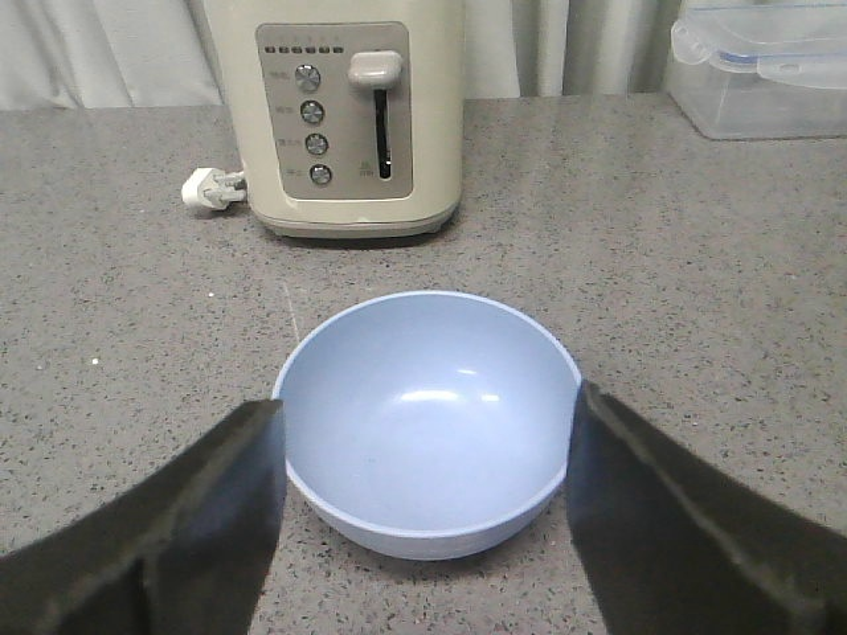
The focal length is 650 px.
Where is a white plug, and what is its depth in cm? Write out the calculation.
Location: (209, 188)
Edges: (213, 168), (213, 209)
Size in the image = 209 - 168 = 41 px
Actual size ≈ 3.0 cm
Depth = focal length * actual size / size in the image = 650 * 3.0 / 41 = 47.6 cm
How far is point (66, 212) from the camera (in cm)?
50.0
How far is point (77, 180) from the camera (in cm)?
53.5
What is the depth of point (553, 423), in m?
0.299
